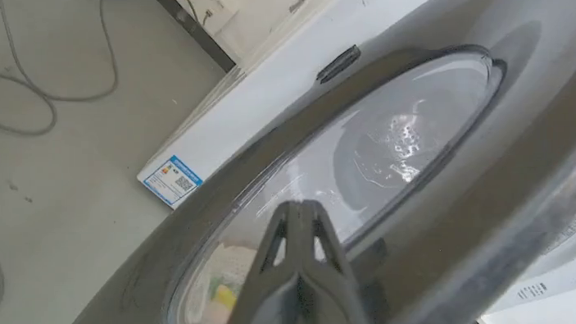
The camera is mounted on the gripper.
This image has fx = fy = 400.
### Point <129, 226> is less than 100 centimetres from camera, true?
yes

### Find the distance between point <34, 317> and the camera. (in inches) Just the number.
21.8

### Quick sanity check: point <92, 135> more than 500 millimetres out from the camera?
yes

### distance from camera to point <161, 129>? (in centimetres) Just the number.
87.2

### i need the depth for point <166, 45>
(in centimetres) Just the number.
100.5

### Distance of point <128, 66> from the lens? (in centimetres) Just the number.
88.9

